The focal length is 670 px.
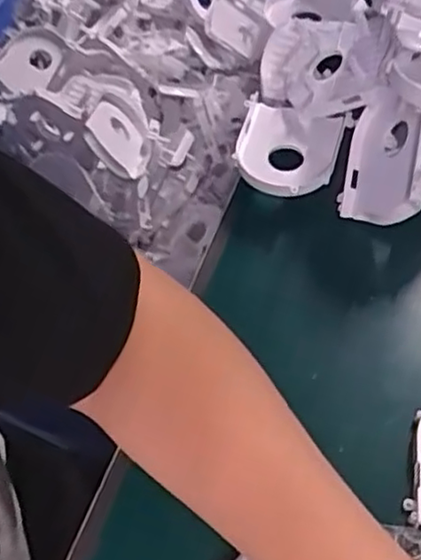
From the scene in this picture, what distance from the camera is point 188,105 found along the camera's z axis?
29.25 inches

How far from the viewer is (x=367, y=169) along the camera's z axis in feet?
1.397

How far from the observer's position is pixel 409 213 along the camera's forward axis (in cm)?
38.7

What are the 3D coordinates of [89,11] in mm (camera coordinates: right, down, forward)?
(-129, -293, 783)

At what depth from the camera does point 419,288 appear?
40.9 cm

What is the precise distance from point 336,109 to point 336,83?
1.6cm

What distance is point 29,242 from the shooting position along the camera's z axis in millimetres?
278

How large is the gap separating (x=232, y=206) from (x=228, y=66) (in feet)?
1.263

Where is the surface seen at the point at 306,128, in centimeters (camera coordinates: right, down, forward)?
(6.5, -10.0, 45.2)

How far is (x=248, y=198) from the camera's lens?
17.32 inches

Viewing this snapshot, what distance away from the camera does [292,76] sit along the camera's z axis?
46.5 cm

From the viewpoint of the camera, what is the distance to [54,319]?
11.67 inches

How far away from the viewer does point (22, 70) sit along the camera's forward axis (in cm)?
74.3

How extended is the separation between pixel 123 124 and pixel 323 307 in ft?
0.993

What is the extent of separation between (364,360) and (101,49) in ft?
1.456

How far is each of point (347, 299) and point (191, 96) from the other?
0.412m

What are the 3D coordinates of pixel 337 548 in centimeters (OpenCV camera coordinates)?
(4.8, 10.2, 24.1)

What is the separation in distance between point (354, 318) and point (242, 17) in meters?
0.504
